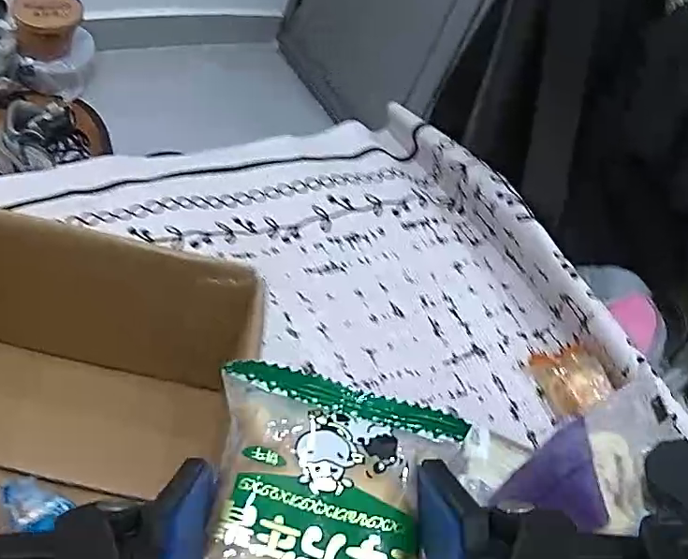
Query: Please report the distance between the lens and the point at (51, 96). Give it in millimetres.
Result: 1151 millimetres
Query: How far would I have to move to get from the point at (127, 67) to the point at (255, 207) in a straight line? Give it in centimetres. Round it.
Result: 102 centimetres
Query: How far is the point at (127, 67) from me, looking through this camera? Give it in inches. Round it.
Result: 52 inches
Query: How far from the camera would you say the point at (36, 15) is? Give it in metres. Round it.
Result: 1.07 metres
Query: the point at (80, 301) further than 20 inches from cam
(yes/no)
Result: no
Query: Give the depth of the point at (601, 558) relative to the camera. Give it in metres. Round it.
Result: 0.09 metres
